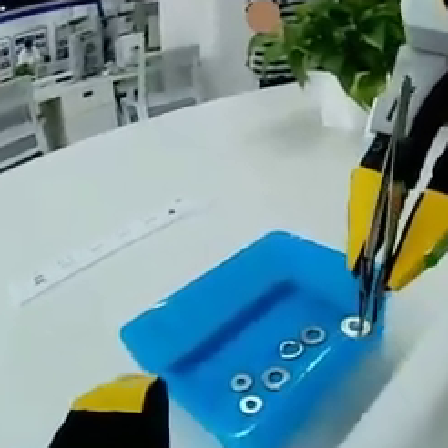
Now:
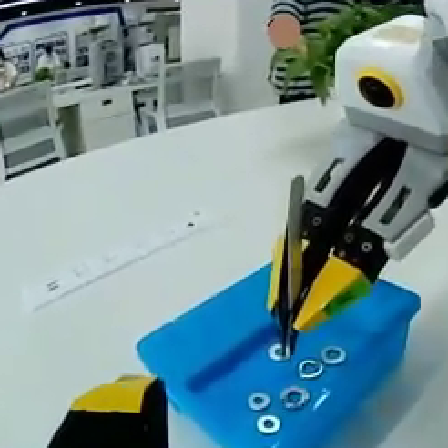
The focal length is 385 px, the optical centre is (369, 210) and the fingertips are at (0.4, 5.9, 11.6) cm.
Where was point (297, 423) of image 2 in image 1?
[278, 403]
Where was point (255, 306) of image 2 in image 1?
[237, 288]
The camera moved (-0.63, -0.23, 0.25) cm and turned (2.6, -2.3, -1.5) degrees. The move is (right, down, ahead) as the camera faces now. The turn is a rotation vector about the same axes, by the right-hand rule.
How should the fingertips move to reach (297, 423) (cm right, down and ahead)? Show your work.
In image 1: (278, 403)
Lens distortion: too large to triangulate
Estimated depth ≈ 17.0 cm
Right of the camera ≈ -3.6 cm
Down from the camera ≈ 10.7 cm
Offset = (right, down, depth) - fingertips = (-3.6, 10.7, 17.0) - (0.4, 5.9, 11.6) = (-4.0, 4.8, 5.4) cm
Between the fingers? no
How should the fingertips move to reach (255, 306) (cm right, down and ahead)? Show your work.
In image 1: (237, 288)
Lens distortion: small
Without the rotation = (237, 288) rotated by (-2.6, 2.3, 1.5) degrees = (251, 302)
Shift in x = 251 - 255 = -4 px, too small to triangulate
Estimated depth ≈ 28.9 cm
Right of the camera ≈ -9.0 cm
Down from the camera ≈ 7.6 cm
Offset = (right, down, depth) - fingertips = (-9.0, 7.6, 28.9) - (0.4, 5.9, 11.6) = (-9.4, 1.7, 17.3) cm
Between the fingers? no
